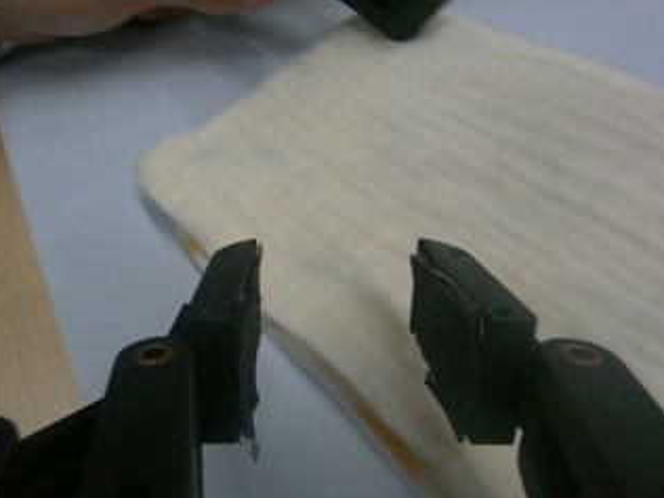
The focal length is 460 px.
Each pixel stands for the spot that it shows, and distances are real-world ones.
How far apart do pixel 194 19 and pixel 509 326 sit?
214mm

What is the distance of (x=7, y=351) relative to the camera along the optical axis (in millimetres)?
147

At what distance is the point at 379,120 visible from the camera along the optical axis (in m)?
0.174

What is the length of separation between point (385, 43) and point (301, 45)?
3.7 cm

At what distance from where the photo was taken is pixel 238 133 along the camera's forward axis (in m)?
0.178

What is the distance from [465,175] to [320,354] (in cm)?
7.8

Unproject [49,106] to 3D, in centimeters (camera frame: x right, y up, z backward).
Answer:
(-13.0, 6.6, -20.0)

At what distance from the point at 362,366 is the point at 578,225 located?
81 millimetres

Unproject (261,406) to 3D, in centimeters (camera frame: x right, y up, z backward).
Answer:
(-2.1, -4.6, -13.1)

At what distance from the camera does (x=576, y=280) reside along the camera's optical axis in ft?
0.457

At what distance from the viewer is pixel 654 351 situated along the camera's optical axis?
5.06 inches

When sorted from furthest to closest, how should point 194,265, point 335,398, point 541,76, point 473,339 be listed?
point 541,76 > point 194,265 > point 335,398 > point 473,339

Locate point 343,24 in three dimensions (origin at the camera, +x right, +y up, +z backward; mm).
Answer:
(5, 99, -202)

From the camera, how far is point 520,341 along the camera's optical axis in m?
0.072

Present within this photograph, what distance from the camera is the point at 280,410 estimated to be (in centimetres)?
13.0

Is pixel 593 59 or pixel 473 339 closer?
pixel 473 339

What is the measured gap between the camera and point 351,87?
0.602 feet

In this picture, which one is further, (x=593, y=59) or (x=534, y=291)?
(x=593, y=59)

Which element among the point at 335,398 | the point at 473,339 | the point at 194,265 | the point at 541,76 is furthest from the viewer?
the point at 541,76

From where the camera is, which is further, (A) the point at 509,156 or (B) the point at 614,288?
(A) the point at 509,156

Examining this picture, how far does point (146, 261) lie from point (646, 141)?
17.5 cm

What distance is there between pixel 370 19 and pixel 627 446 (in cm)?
18.1

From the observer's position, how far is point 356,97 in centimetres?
18.1
